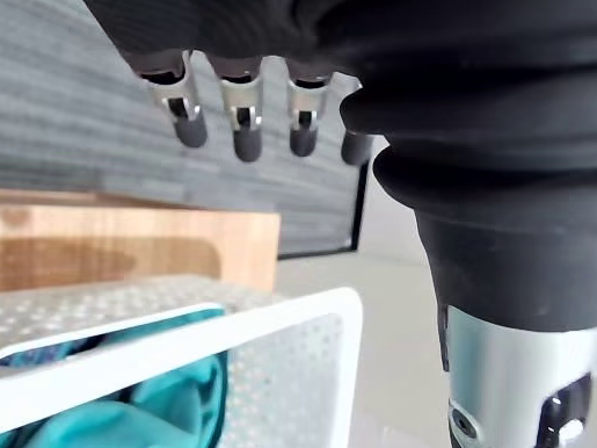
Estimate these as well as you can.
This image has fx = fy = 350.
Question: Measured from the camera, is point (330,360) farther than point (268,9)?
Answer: yes

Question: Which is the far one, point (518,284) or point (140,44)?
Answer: point (140,44)

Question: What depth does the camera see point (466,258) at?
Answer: 7.0 centimeters

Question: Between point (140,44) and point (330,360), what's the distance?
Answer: 20.8 centimeters

